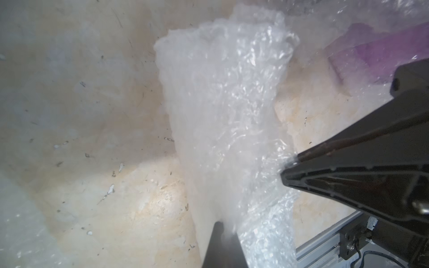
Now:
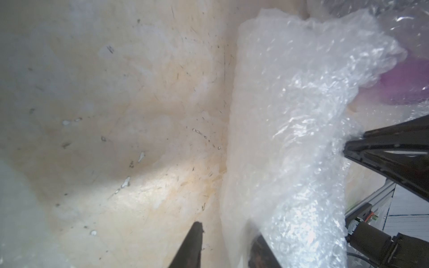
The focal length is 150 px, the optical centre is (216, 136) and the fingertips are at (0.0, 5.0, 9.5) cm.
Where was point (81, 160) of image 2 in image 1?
[72, 174]
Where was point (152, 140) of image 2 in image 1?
[129, 152]
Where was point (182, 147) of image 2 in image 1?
[157, 154]
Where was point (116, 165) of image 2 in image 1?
[101, 176]
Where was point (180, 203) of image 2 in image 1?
[163, 205]
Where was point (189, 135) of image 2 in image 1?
[162, 144]
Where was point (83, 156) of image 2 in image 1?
[73, 171]
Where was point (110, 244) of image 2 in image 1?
[104, 242]
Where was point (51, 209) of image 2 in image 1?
[54, 214]
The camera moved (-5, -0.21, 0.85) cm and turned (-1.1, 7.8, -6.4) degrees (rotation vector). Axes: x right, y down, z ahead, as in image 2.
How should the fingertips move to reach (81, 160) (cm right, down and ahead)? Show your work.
Same point in image 1: (72, 174)
Lens distortion: small
Without the rotation = (72, 174) rotated by (1.1, -7.8, 6.4) degrees = (23, 157)
Disparity in x = 23 - 81 = -58 px
Pixels from centre = 23 - 216 = -193 px
Depth = (focal length * move right - pixels from centre * move ahead) / disparity = (150 * (-5) - (-193) * 0.85) / (-58) = (-750 - (-164.05)) / (-58) = -585.95 / (-58) = 10.1 cm
Right of the camera = (x - centre x) * depth / focal length = (81 - 216) * 10.1 / 150 = -9.1 cm
Down from the camera = (y - centre y) * depth / focal length = (160 - 136) * 10.1 / 150 = 1.6 cm
From the fingertips = (right, down, depth) - fingertips = (-9.1, 1.6, 10.1) - (0.0, 5.0, 9.5) = (-9.1, -3.4, 0.6) cm
Is that point where the fingertips would close? no
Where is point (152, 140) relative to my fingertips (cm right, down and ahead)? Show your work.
Same point in image 1: (129, 152)
Lens distortion: small
Without the rotation = (129, 152) rotated by (1.1, -7.8, 6.4) degrees = (98, 139)
Disparity in x = 98 - 152 = -54 px
Pixels from centre = 98 - 216 = -118 px
Depth = (focal length * move right - pixels from centre * move ahead) / disparity = (150 * (-5) - (-118) * 0.85) / (-54) = (-750 - (-100.3)) / (-54) = -649.7 / (-54) = 12.0 cm
Right of the camera = (x - centre x) * depth / focal length = (152 - 216) * 12.0 / 150 = -5.1 cm
Down from the camera = (y - centre y) * depth / focal length = (140 - 136) * 12.0 / 150 = 0.3 cm
From the fingertips = (right, down, depth) - fingertips = (-5.1, 0.3, 12.0) - (0.0, 5.0, 9.5) = (-5.1, -4.7, 2.5) cm
Is that point where the fingertips would close? no
